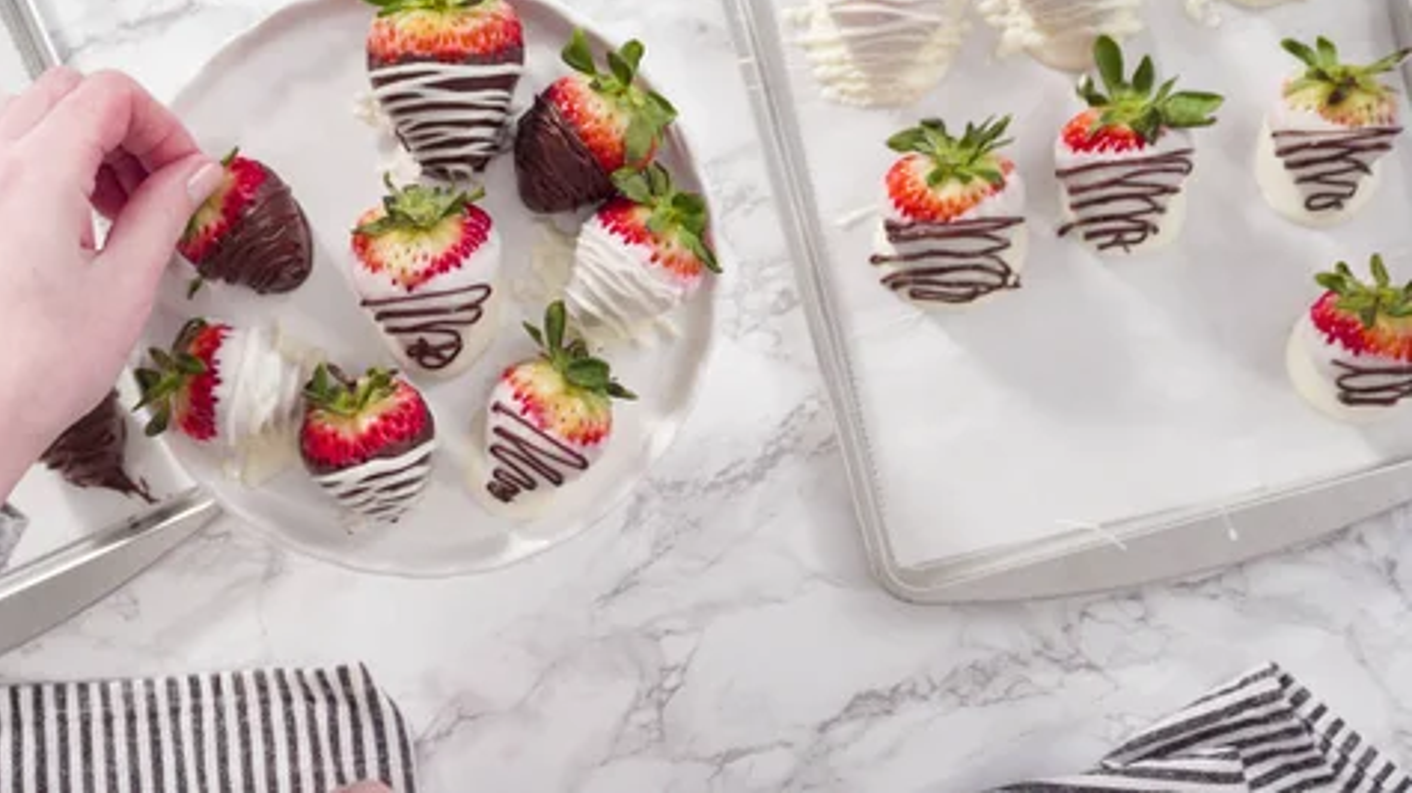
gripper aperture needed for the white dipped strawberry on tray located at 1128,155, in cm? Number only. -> 3.6
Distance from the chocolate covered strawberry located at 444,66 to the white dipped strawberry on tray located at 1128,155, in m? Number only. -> 0.181
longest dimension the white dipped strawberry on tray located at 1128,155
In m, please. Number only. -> 0.051
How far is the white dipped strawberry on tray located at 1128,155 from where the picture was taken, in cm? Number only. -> 61.4
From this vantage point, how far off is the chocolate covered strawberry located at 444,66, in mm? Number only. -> 562
